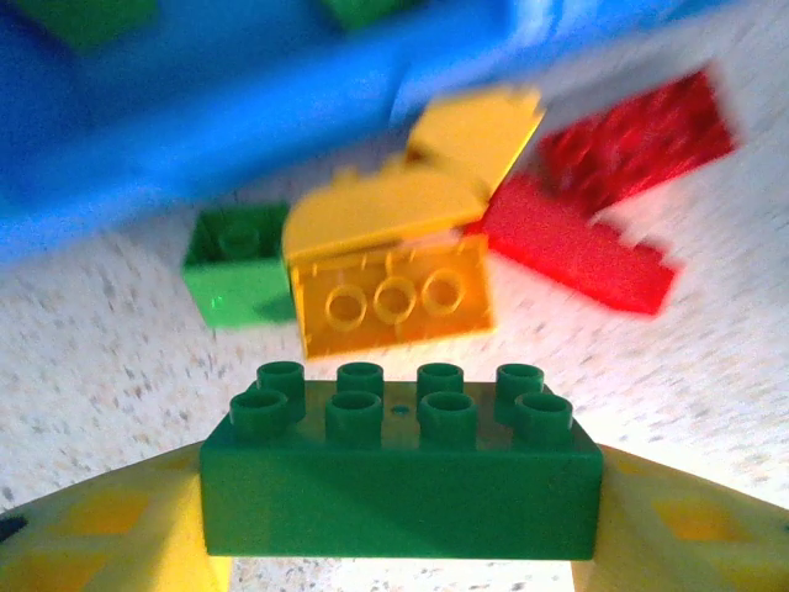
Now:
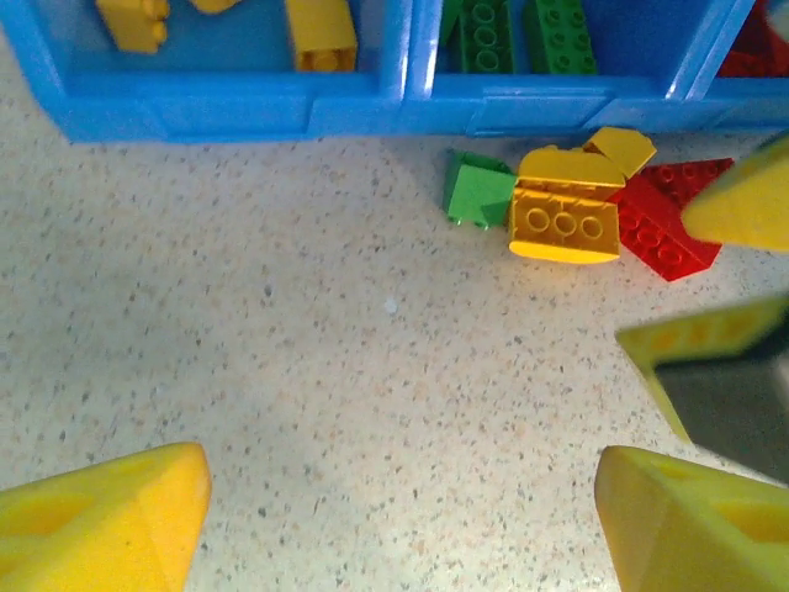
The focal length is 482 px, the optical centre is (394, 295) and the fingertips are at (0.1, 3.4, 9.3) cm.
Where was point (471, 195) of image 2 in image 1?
[226, 303]
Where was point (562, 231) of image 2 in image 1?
[392, 314]
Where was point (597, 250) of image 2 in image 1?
[456, 332]
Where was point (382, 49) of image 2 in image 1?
out of view
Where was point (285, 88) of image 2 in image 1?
out of view
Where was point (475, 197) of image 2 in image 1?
[235, 304]
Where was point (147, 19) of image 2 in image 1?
out of view
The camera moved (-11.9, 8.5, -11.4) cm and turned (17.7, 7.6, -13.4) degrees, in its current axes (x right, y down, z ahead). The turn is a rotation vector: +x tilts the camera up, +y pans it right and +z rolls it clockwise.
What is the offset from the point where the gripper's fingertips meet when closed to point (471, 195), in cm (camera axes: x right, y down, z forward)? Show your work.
In image 1: (226, 303)
Lens distortion: small
Without the rotation = (226, 303) rotated by (-17.7, -7.6, 13.4) degrees = (126, 409)
Parallax in x = 126 - 471 = -345 px
Pixels from centre = 126 - 394 = -268 px
Depth = (focal length * move right - pixels from centre * move ahead) / parallax = (482 * (-11.9) - (-268) * (-11.4)) / (-345) = (-5735.8 - 3055.2) / (-345) = -8791 / (-345) = 25.5 cm
Right of the camera = (x - centre x) * depth / focal length = (471 - 394) * 25.5 / 482 = 4.1 cm
Down from the camera = (y - centre y) * depth / focal length = (195 - 295) * 25.5 / 482 = -5.3 cm
From the fingertips = (right, down, depth) - fingertips = (4.1, -5.3, 25.5) - (0.1, 3.4, 9.3) = (4.0, -8.7, 16.2) cm
Would the fingertips close on that exact spot? no
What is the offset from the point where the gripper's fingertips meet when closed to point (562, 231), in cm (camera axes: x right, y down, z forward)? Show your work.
In image 1: (392, 314)
Lens distortion: small
Without the rotation = (392, 314) rotated by (-17.7, -7.6, 13.4) degrees = (303, 461)
Parallax in x = 303 - 562 = -259 px
Pixels from centre = 303 - 394 = -91 px
Depth = (focal length * move right - pixels from centre * move ahead) / parallax = (482 * (-11.9) - (-91) * (-11.4)) / (-259) = (-5735.8 - 1037.4) / (-259) = -6773.2 / (-259) = 26.2 cm
Right of the camera = (x - centre x) * depth / focal length = (562 - 394) * 26.2 / 482 = 9.1 cm
Down from the camera = (y - centre y) * depth / focal length = (231 - 295) * 26.2 / 482 = -3.5 cm
From the fingertips = (right, down, depth) - fingertips = (9.1, -3.5, 26.2) - (0.1, 3.4, 9.3) = (9.0, -6.9, 16.9) cm
Would the fingertips close on that exact spot? no
